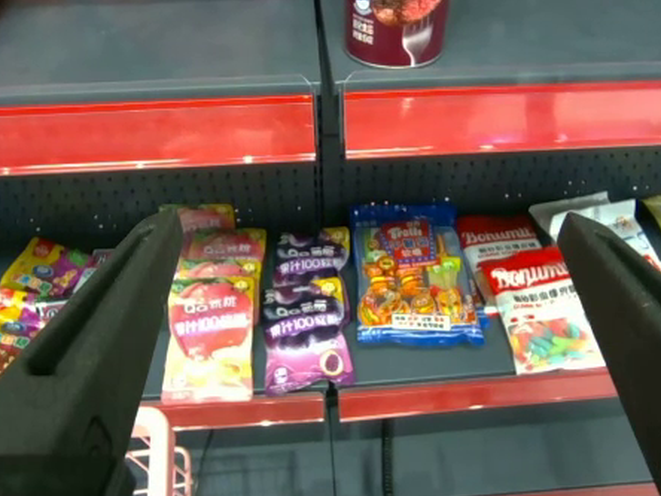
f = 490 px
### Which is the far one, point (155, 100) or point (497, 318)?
point (497, 318)

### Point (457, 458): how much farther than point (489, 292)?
roughly 6 inches

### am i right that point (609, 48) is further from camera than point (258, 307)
nope

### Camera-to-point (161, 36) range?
roughly 15 inches

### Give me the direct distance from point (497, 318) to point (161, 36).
roughly 21 inches

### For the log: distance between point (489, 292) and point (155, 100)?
roughly 20 inches

